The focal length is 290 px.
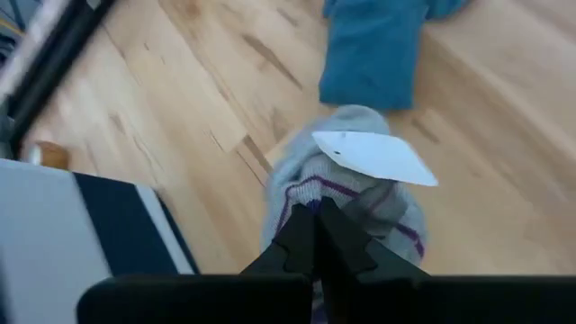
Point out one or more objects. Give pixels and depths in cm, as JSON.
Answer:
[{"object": "grey sock", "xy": [346, 193], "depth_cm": 10.9}, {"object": "white tag", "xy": [376, 157], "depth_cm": 12.2}]

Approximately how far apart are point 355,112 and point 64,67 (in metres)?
0.52

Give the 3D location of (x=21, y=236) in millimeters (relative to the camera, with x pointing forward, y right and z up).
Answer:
(196, -183, -48)

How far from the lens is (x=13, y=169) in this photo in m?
0.23

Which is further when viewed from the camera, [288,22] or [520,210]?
[288,22]

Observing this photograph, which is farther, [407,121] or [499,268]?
[407,121]

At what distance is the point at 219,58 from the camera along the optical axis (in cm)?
32.7

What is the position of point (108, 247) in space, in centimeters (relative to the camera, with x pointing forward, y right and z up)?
(24.4, -15.4, -7.0)

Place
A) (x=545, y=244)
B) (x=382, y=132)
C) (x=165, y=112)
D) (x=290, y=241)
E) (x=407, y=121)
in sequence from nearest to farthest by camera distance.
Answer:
1. (x=290, y=241)
2. (x=382, y=132)
3. (x=545, y=244)
4. (x=407, y=121)
5. (x=165, y=112)

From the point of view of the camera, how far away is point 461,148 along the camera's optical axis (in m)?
0.21

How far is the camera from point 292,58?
283 millimetres

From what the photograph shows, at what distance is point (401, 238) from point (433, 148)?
13.1 cm

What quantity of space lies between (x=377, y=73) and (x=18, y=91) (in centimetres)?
60.0

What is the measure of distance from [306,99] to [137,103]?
0.804 feet

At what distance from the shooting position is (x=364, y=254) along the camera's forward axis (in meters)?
0.07

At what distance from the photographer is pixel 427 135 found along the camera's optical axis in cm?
22.2

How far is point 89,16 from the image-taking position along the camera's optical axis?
427 millimetres

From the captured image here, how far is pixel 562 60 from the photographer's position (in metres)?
0.19
